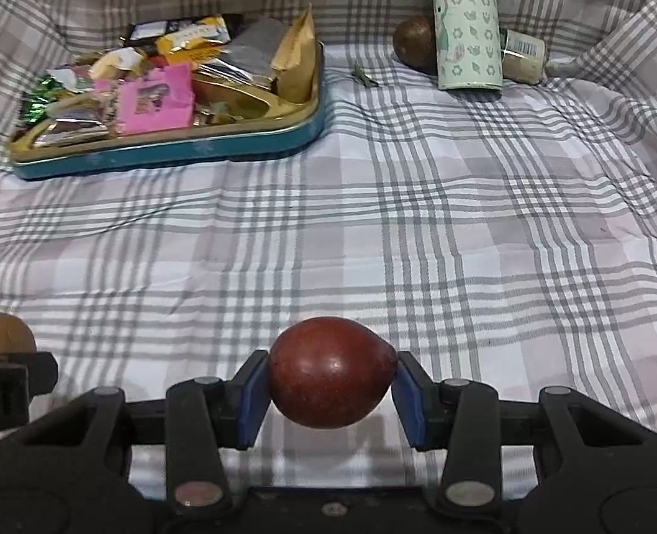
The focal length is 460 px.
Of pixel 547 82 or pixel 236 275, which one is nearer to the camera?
pixel 236 275

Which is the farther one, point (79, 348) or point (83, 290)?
point (83, 290)

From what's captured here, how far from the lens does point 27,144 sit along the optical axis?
1.142ft

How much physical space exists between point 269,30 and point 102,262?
0.900 feet

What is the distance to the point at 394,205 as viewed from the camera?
0.315 meters

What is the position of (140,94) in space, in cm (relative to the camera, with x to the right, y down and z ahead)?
(-16.1, -14.5, 35.2)

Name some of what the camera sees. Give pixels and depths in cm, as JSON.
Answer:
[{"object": "pale green cartoon bottle", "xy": [466, 9], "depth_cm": 37.0}, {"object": "dark red oval fruit", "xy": [330, 372], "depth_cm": 12.6}, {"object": "small jar", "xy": [522, 55], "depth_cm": 42.5}]

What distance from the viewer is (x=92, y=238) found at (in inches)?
11.91

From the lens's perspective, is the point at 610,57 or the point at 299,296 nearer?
the point at 299,296

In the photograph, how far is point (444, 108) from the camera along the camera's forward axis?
38.8 centimetres

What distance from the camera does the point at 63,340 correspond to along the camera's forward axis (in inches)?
9.99

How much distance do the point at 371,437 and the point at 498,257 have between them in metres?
0.141

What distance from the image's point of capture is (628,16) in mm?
354

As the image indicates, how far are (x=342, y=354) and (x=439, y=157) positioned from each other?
26.1 cm

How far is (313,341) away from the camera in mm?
131

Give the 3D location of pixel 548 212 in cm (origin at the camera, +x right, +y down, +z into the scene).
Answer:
(15.9, -3.9, 30.9)

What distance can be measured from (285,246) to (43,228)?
0.664 feet

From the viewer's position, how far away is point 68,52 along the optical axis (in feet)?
1.488
